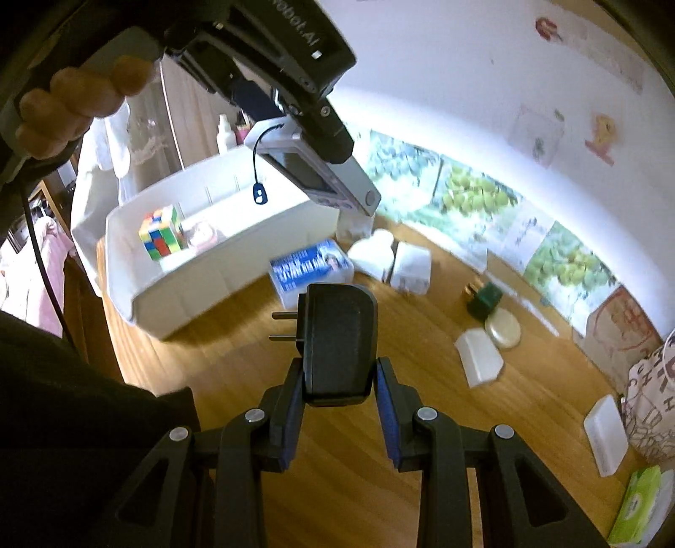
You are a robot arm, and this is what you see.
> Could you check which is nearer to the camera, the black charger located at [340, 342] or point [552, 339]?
black charger located at [340, 342]
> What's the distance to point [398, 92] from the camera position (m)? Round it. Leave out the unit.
0.33
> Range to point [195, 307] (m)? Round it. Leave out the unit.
0.26
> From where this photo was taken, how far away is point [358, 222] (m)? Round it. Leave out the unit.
0.35
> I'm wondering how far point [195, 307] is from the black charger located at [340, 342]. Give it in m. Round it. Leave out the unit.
0.22
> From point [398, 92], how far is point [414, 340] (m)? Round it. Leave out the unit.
0.40
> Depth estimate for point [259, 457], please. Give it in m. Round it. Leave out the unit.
0.06
